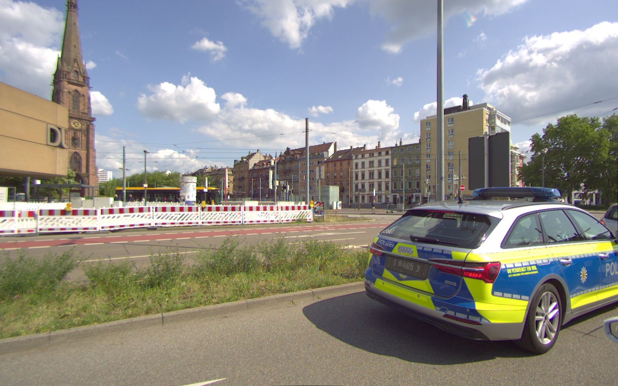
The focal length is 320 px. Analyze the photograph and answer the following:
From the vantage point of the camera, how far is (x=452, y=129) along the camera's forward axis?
258ft

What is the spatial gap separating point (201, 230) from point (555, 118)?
86.7m

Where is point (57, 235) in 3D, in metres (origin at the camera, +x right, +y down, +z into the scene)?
(-9.45, 1.45, 11.78)

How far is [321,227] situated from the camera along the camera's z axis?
50.3ft

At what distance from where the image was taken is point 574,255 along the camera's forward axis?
137 inches

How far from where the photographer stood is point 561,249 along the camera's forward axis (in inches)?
134

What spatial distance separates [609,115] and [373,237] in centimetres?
9464

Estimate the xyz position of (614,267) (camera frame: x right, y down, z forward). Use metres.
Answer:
(3.84, 0.88, 4.02)

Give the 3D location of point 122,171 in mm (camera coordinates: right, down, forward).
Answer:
(-20805, -2531, 34962)

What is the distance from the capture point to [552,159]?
6908 cm

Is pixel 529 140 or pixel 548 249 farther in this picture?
pixel 529 140

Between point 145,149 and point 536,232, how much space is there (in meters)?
24.1

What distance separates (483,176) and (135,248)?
10286 mm

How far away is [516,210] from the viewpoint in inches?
136

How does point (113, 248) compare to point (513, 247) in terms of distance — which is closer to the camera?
point (513, 247)

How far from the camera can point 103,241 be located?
10515mm

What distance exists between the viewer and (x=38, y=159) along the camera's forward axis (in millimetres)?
20127

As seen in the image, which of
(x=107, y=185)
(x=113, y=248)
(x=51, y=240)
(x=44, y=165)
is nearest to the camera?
(x=113, y=248)

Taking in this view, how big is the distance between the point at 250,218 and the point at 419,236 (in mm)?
14617

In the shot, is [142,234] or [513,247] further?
[142,234]

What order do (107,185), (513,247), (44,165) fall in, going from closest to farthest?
(513,247), (44,165), (107,185)

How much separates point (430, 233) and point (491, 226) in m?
0.66

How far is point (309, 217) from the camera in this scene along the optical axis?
19.1 m
